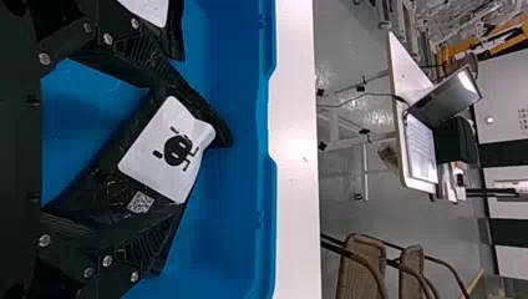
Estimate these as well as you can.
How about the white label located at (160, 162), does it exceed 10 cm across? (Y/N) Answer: N
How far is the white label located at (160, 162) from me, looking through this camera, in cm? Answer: The white label located at (160, 162) sits about 20.1 cm away.
